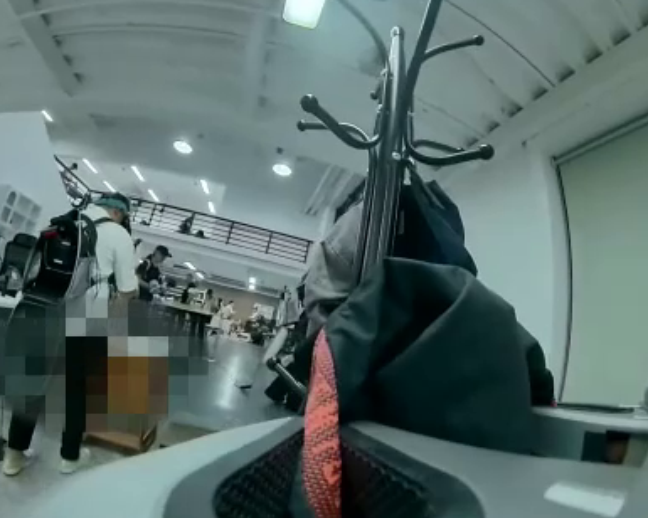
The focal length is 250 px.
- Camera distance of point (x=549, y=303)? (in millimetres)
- around 1215 mm
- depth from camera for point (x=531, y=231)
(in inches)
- around 57.7 in
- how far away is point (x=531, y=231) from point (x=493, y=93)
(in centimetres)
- around 103.7 cm
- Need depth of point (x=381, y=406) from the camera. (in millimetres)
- around 98 mm
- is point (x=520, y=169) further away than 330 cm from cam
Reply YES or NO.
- NO
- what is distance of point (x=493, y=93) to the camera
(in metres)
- around 1.545 m
